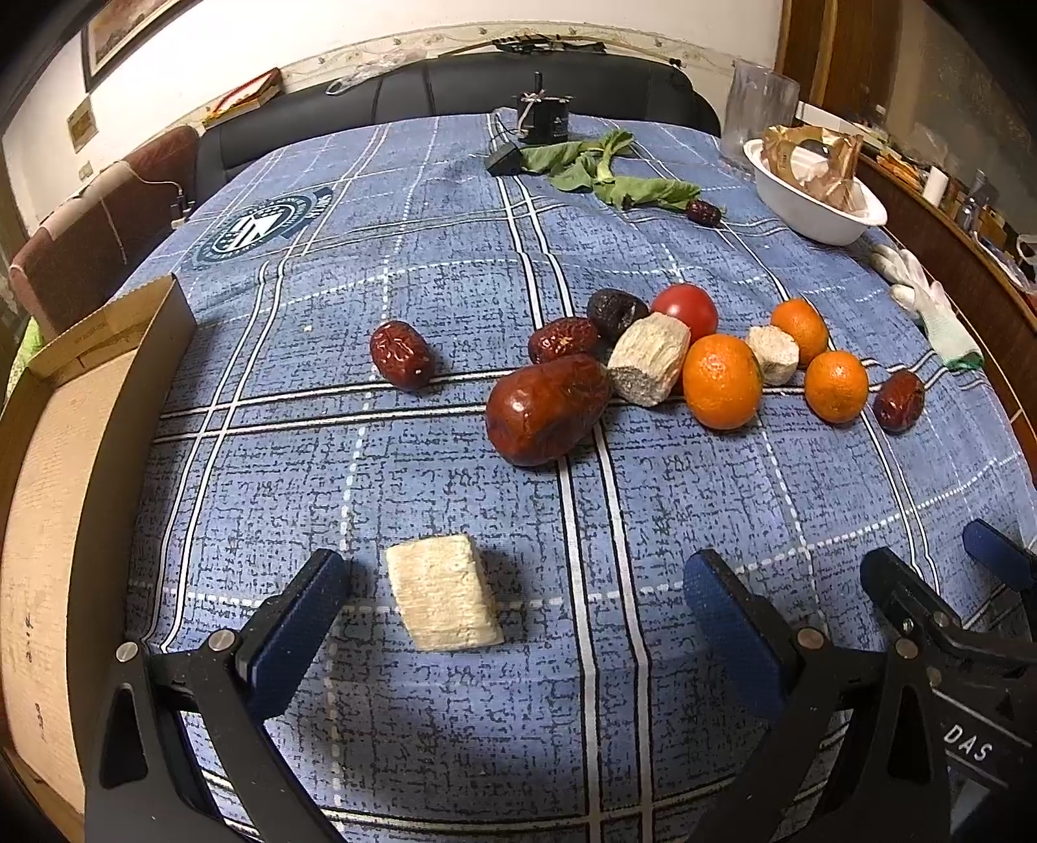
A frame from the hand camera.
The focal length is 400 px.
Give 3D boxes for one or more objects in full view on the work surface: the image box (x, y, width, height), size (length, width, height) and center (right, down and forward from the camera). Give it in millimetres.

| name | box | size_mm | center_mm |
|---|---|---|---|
| large brown date | [485, 354, 126, 113] | [43, 24, 25] | [11, -1, 128] |
| small orange | [682, 334, 81, 97] | [28, 26, 30] | [71, -11, 132] |
| beige rectangular block | [607, 313, 83, 94] | [28, 24, 24] | [48, -21, 143] |
| large brown date | [369, 320, 65, 71] | [28, 19, 17] | [-45, -24, 149] |

